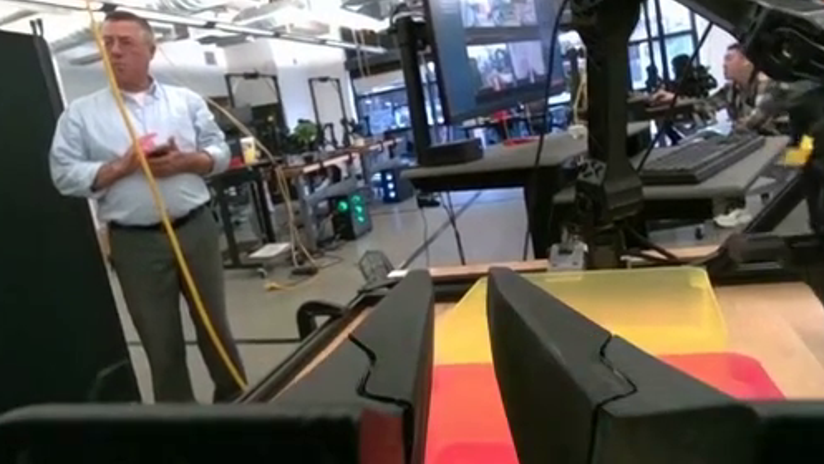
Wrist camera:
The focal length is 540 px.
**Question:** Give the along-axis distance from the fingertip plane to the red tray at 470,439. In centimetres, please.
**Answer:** 25.8

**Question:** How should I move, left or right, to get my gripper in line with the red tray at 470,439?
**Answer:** right

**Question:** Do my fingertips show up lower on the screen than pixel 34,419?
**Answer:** no

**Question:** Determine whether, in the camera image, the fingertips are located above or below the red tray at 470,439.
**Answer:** above

